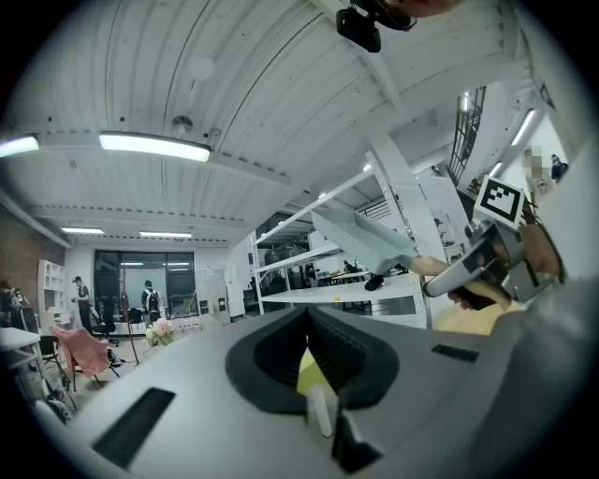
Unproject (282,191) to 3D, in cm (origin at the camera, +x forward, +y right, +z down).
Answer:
(256.6, -38.5, -89.8)

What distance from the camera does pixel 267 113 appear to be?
121.2cm

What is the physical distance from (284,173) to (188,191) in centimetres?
173.4

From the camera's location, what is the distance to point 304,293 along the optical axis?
1625 millimetres

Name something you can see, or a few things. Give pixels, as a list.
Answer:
- pan (360, 238)

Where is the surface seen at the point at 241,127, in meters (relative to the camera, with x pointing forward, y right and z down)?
(1.293, -0.704, -1.273)

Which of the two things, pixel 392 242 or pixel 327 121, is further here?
pixel 327 121

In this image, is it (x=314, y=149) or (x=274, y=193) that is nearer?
(x=314, y=149)

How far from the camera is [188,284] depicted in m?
3.732

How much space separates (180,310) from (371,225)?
5.427m

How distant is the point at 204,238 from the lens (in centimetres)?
418.5

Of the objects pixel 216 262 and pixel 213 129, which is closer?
pixel 213 129

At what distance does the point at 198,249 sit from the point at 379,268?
5.281 m

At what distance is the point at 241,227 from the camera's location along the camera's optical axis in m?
3.567

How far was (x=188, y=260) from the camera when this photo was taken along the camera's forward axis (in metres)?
3.979

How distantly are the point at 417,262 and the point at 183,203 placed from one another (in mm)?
3351

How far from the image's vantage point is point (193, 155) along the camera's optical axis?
1.092 metres

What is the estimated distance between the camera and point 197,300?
3.548 m
